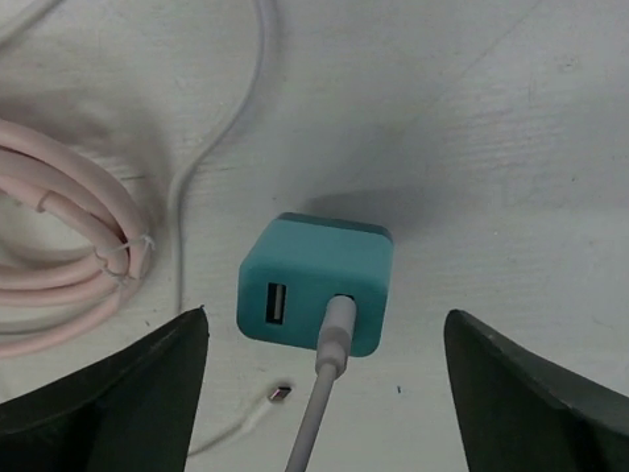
Operator: Which is nearer to us in this shot, the spot at [580, 20] or the spot at [28, 415]?
Robot: The spot at [28, 415].
Operator: how far apart the spot at [388, 450] and the spot at [561, 249]
Use millimetres.
Robot: Approximately 129 millimetres.
Operator: Which one is farther, camera-wise: the spot at [336, 63] or the spot at [173, 342]?
Robot: The spot at [336, 63].
Operator: Which is farther away in this picture, the spot at [561, 249] or the spot at [388, 450]?
Robot: The spot at [388, 450] lies farther out.
Operator: How far is the spot at [562, 218] from me, looking through this camera in millimetres?
Robot: Approximately 184 millimetres.
